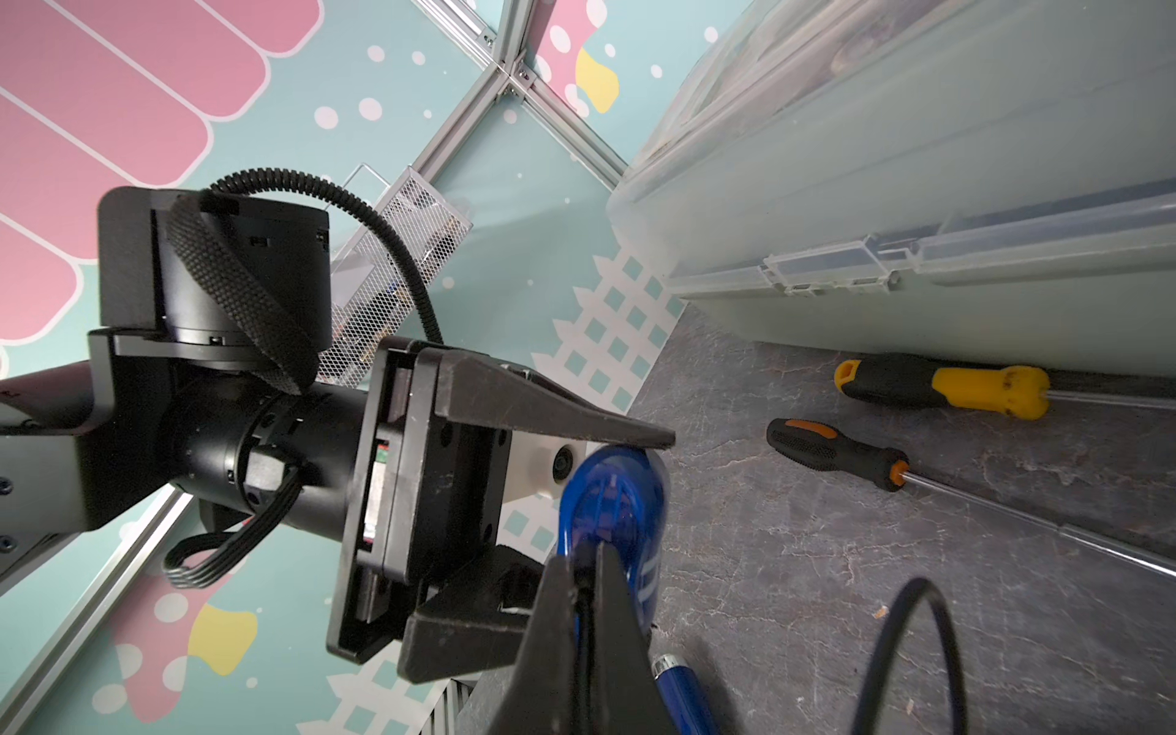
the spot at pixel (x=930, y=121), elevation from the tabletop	0.170 meters.
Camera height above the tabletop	0.270 meters.
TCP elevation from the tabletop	0.215 meters.
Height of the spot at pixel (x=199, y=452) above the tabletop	0.321 meters.
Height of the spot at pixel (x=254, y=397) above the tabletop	0.317 meters.
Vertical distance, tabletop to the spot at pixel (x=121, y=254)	0.379 meters.
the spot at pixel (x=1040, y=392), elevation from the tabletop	0.015 meters.
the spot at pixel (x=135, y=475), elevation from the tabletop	0.334 meters.
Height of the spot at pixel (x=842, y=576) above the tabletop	0.000 meters.
